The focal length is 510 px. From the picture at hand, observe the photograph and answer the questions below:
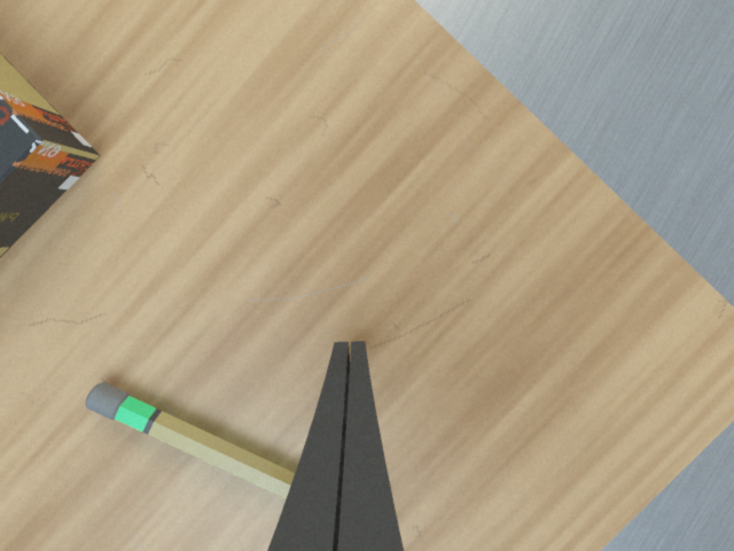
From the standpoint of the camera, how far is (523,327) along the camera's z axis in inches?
6.80

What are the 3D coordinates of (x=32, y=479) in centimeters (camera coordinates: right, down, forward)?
(-11.8, 7.2, 17.9)

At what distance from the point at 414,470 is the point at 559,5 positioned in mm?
162

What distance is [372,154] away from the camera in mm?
168

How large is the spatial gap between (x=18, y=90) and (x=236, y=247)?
0.079 meters

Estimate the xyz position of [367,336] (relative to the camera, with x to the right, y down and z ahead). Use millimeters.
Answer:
(0, 21, 173)

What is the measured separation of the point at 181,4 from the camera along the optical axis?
165mm

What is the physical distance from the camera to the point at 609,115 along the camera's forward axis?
16.7 cm

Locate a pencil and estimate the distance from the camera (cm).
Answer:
(188,439), 16.8 cm

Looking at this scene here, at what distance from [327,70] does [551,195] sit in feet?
0.277

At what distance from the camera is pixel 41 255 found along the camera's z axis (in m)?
0.172

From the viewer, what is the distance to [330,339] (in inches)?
6.83

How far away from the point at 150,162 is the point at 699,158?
0.181 meters

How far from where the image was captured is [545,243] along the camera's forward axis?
170 mm

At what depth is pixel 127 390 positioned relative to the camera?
6.92 inches
